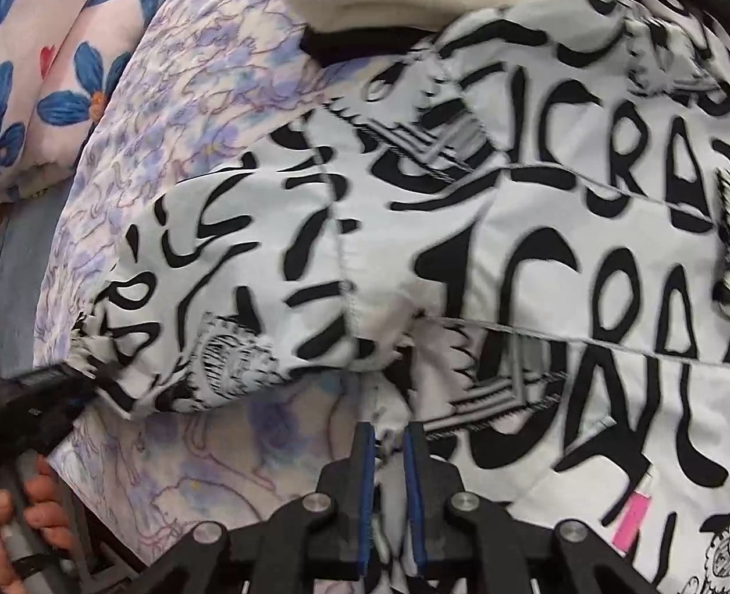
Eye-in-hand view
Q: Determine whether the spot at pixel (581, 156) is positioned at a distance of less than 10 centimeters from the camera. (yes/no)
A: no
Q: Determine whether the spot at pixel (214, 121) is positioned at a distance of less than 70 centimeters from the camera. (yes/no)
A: yes
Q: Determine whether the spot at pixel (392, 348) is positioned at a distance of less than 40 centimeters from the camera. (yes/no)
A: yes
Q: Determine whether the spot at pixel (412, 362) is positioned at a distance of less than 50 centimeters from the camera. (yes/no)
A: yes
